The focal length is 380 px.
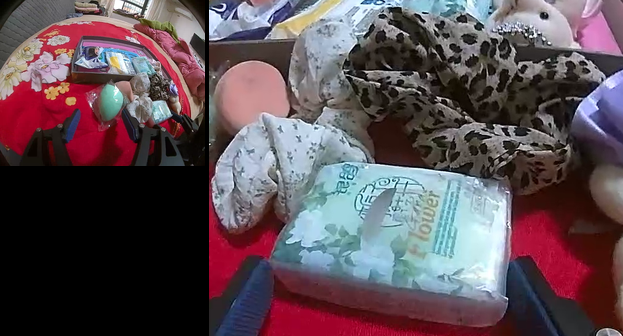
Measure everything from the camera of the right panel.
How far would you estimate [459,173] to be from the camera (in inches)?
5.27

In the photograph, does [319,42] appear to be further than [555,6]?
No

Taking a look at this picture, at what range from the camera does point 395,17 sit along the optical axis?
14.3cm

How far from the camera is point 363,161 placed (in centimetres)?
15.3

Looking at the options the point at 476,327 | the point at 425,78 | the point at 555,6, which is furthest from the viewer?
the point at 555,6

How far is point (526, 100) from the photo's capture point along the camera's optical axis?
0.486ft

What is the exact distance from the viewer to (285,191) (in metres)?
0.133

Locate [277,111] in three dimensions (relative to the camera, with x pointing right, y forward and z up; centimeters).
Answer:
(-6.5, 16.9, 2.6)

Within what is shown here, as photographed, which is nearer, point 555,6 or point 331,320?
point 331,320

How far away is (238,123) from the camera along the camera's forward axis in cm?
15.7

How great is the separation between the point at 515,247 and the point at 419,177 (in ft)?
0.149

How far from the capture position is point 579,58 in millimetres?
142

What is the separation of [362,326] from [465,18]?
0.122 metres

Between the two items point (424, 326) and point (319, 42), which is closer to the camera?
point (424, 326)

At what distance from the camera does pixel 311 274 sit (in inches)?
4.47

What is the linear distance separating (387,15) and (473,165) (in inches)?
2.64

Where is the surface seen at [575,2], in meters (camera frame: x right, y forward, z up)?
(0.087, 0.177, 0.088)

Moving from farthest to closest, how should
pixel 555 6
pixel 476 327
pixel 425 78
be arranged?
pixel 555 6, pixel 425 78, pixel 476 327

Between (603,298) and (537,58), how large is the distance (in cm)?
10.0

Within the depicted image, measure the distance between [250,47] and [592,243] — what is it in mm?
189

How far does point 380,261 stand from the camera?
4.39 inches

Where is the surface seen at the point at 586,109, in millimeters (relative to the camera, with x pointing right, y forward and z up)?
(62, 127, 21)

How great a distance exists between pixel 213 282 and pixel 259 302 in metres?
0.045
